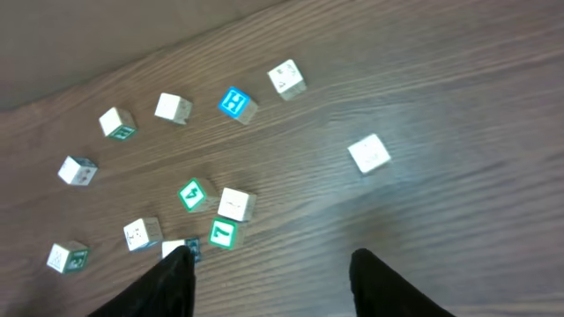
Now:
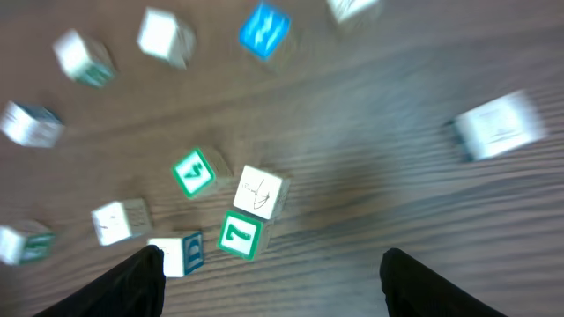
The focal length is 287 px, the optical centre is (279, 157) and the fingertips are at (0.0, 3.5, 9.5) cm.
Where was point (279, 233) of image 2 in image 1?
[250, 233]
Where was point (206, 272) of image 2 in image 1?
[202, 267]
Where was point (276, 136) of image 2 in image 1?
[246, 167]
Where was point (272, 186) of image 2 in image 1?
[242, 198]
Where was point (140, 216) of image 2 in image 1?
[155, 229]
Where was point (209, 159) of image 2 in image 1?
[202, 185]
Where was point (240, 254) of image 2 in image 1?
[223, 246]
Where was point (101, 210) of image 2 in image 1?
[129, 225]
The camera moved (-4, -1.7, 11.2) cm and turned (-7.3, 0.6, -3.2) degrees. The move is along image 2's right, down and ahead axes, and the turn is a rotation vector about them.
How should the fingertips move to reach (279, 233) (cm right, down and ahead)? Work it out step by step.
Same point in image 1: (250, 233)
Lens distortion: small
With the camera's turn undone = (250, 233) rotated by (7.3, -0.6, 3.2) degrees = (245, 193)
Disparity in y = 193 − 233 = -40 px
Pixels from centre = 193 − 157 = 36 px
Depth = (focal length × move down − pixels from centre × move ahead) / disparity = (287 × (-1.7) − 36 × 11.2) / (-40) = (-487.9 − 403.2) / (-40) = -891.1 / (-40) = 22.3 cm
Right of the camera = (x − centre x) × depth / focal length = (279 − 279) × 22.3 / 287 = 0.0 cm
Down from the camera = (y − centre y) × depth / focal length = (233 − 157) × 22.3 / 287 = 5.9 cm
Offset = (right, down, depth) − fingertips = (0.0, 5.9, 22.3) − (0.0, 3.5, 9.5) = (0.0, 2.4, 12.8) cm
Between the fingers? no
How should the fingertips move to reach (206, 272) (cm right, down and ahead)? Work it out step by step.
Same point in image 1: (202, 267)
Lens distortion: small
With the camera's turn undone = (202, 267) rotated by (7.3, -0.6, 3.2) degrees = (197, 223)
Disparity in y = 223 − 272 = -49 px
Pixels from centre = 223 − 157 = 66 px
Depth = (focal length × move down − pixels from centre × move ahead) / disparity = (287 × (-1.7) − 66 × 11.2) / (-49) = (-487.9 − 739.2) / (-49) = -1227.1 / (-49) = 25.0 cm
Right of the camera = (x − centre x) × depth / focal length = (206 − 279) × 25.0 / 287 = -6.4 cm
Down from the camera = (y − centre y) × depth / focal length = (272 − 157) × 25.0 / 287 = 10.0 cm
Offset = (right, down, depth) − fingertips = (-6.4, 10.0, 25.0) − (0.0, 3.5, 9.5) = (-6.4, 6.5, 15.5) cm
Between the fingers? no
